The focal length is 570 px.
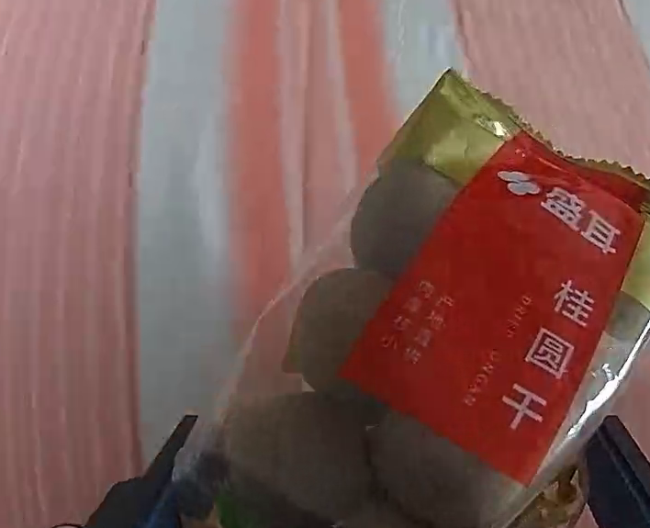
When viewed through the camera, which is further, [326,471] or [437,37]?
[437,37]

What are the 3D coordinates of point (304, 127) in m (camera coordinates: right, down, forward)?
(-0.007, -0.041, 0.169)

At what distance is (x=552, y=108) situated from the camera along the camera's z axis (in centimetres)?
18.2

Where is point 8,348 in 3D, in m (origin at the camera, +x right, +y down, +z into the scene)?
(-0.089, 0.023, 0.139)

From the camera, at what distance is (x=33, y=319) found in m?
0.142

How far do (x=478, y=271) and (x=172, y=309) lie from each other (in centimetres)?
8.8

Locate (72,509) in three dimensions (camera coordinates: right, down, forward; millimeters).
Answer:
(-67, 62, 127)

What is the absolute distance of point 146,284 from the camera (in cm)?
14.9

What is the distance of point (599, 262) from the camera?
87mm

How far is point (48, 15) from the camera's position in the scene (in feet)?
0.578

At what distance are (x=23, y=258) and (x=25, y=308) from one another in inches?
0.59

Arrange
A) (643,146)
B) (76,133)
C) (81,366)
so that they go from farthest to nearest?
(643,146)
(76,133)
(81,366)

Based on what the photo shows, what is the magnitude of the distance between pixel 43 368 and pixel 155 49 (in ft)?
0.349

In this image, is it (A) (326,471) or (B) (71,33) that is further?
(B) (71,33)

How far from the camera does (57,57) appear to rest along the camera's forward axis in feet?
0.560

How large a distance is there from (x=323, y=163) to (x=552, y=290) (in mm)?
94

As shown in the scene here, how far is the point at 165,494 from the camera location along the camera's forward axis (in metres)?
0.088

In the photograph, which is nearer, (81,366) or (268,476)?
(268,476)

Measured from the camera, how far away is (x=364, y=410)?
8.6 centimetres

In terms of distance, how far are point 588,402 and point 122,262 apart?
0.122m

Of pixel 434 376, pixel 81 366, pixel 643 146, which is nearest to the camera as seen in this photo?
pixel 434 376

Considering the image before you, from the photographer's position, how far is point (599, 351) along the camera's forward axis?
8.3 centimetres

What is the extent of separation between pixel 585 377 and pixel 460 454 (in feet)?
0.078
